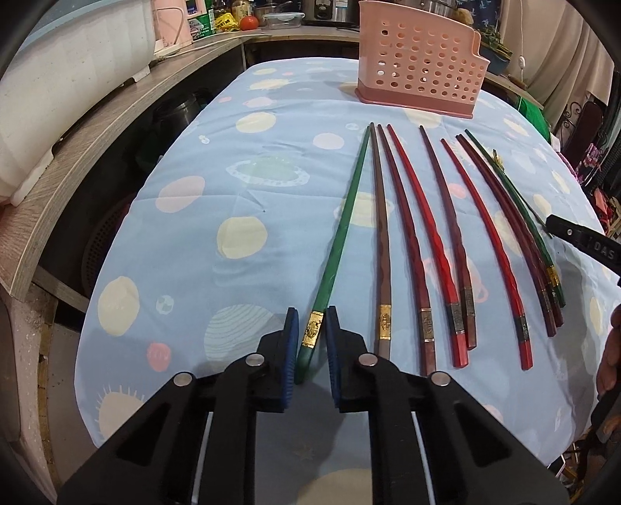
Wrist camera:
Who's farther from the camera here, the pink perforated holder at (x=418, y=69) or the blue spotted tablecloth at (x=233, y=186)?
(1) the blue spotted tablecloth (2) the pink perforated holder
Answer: (2) the pink perforated holder
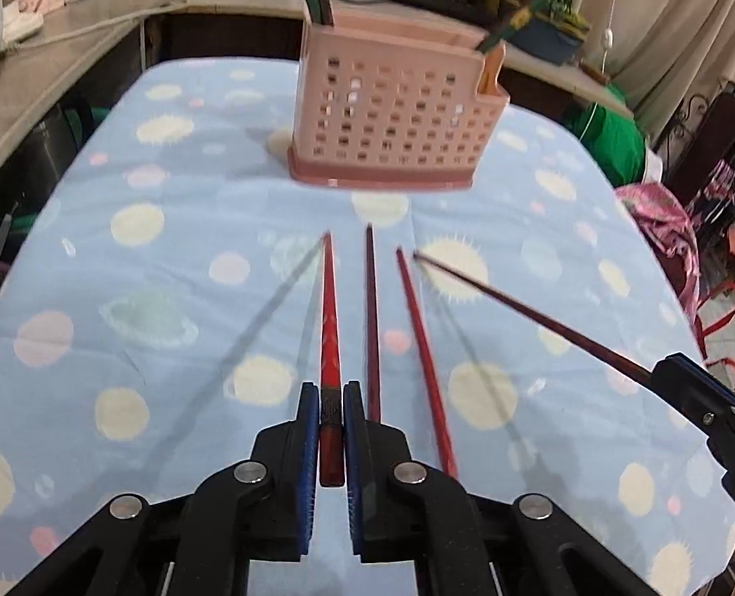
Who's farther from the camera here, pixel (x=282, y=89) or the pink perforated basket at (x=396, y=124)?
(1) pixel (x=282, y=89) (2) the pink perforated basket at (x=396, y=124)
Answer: (1) pixel (x=282, y=89)
